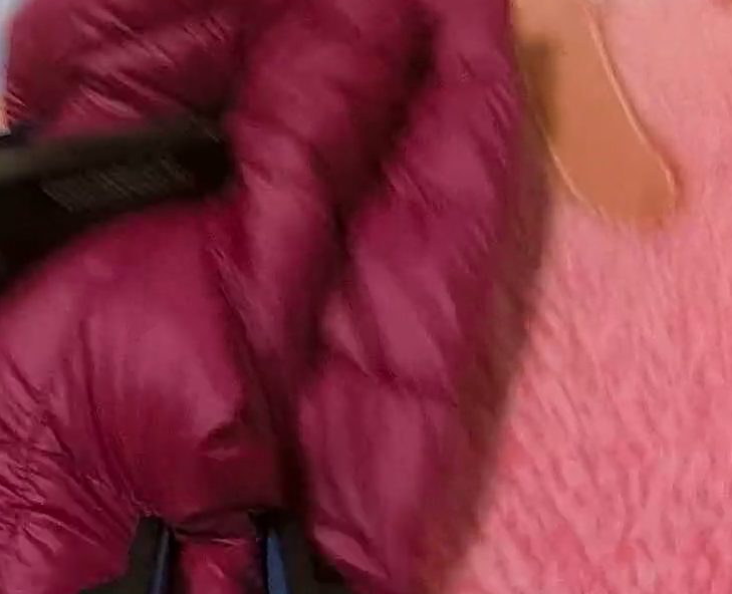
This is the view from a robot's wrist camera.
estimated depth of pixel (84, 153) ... 12.2 cm
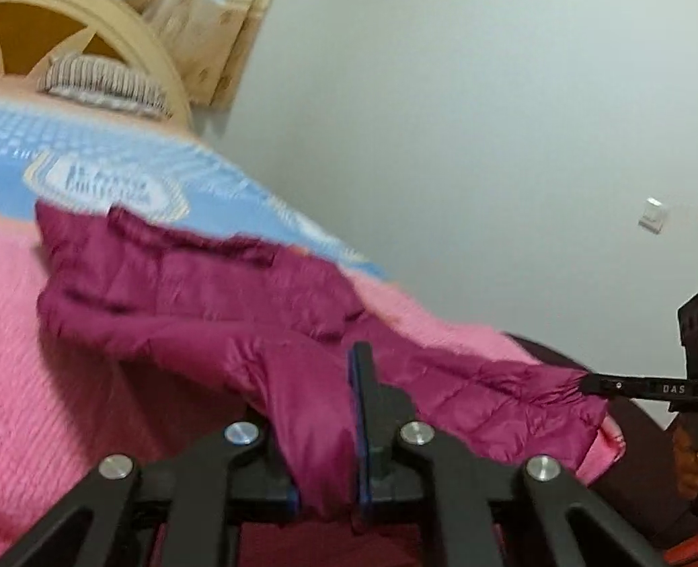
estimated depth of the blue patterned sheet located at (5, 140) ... 59.3 cm
